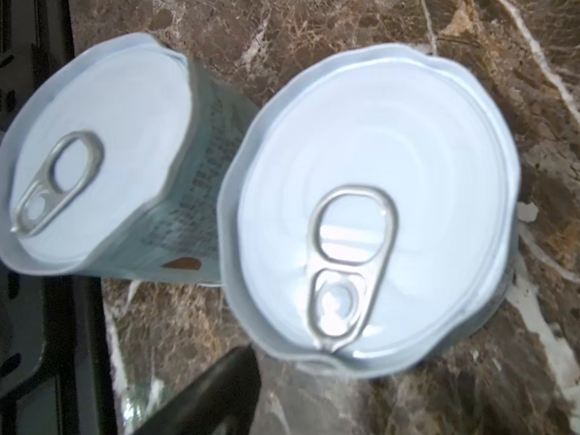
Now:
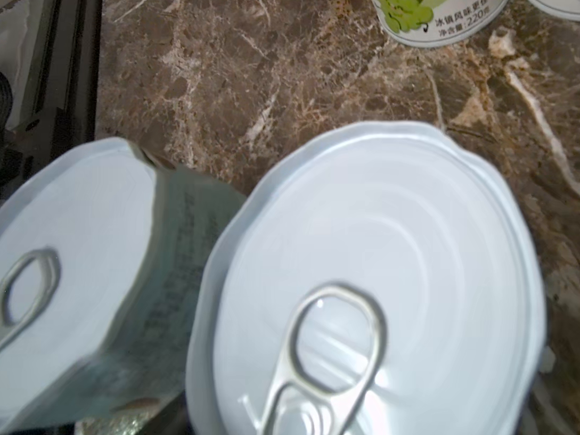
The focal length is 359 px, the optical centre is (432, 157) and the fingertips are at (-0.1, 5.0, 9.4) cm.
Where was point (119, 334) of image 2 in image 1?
[174, 184]
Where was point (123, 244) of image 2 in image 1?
[164, 116]
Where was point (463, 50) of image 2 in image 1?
out of view
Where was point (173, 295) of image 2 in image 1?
[213, 161]
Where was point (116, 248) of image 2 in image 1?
[158, 120]
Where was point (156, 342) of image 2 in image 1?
[202, 201]
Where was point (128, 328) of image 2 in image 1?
[180, 181]
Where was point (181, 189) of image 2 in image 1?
[207, 77]
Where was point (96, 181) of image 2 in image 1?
[124, 72]
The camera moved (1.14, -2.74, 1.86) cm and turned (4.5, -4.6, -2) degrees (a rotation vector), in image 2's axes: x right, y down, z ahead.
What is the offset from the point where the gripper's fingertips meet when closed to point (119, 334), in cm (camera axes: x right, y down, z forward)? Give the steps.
Same point in image 1: (174, 184)
Lens distortion: small
Without the rotation = (174, 184) rotated by (-4.5, 4.6, 2) degrees = (212, 202)
Parallax in y = 202 - 334 = -132 px
Pixels from centre = 202 - 157 = 45 px
Depth = (focal length * move down - pixels from centre * move ahead) / parallax = (359 * (-2.74) - 45 * 1.86) / (-132) = (-983.66 - 83.7) / (-132) = -1067.36 / (-132) = 8.1 cm
Right of the camera ~ -7.1 cm
Down from the camera ~ 3.7 cm
Offset = (right, down, depth) - fingertips = (-7.1, 3.7, 8.1) - (-0.1, 5.0, 9.4) = (-7.0, -1.3, -1.3) cm
Between the fingers? no
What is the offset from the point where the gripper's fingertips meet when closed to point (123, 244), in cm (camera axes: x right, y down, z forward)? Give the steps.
Same point in image 1: (164, 116)
Lens distortion: small
Without the rotation = (164, 116) rotated by (-4.5, 4.6, 2) degrees = (209, 138)
Parallax in y = 138 - 244 = -106 px
Pixels from centre = 138 - 157 = -19 px
Depth = (focal length * move down - pixels from centre * move ahead) / parallax = (359 * (-2.74) - (-19) * 1.86) / (-106) = (-983.66 - (-35.34)) / (-106) = -948.32 / (-106) = 8.9 cm
Right of the camera ~ -7.7 cm
Down from the camera ~ 2.0 cm
Offset = (right, down, depth) - fingertips = (-7.7, 2.0, 8.9) - (-0.1, 5.0, 9.4) = (-7.6, -3.0, -0.5) cm
Between the fingers? no
